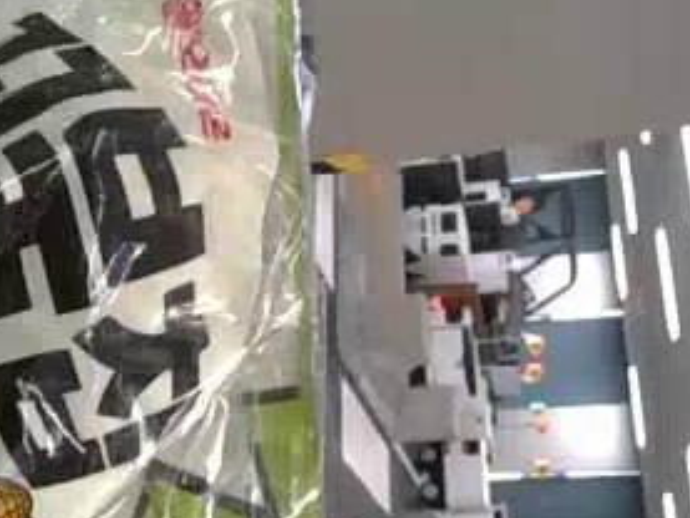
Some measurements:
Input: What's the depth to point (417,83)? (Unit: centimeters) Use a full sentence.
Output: The distance from the camera to point (417,83) is 213.5 centimeters.
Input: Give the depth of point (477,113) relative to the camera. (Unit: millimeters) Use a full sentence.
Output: From the viewpoint of this photo, point (477,113) is 2208 millimeters away.
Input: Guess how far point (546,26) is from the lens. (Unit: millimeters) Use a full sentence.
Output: From the viewpoint of this photo, point (546,26) is 1973 millimeters away.
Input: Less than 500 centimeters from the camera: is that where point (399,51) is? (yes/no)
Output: Yes.
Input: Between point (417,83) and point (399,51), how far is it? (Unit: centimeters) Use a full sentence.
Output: The 3D distance between point (399,51) and point (417,83) comes to 10.5 centimeters.
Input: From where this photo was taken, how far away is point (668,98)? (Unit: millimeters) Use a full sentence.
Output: The depth of point (668,98) is 2126 millimeters.
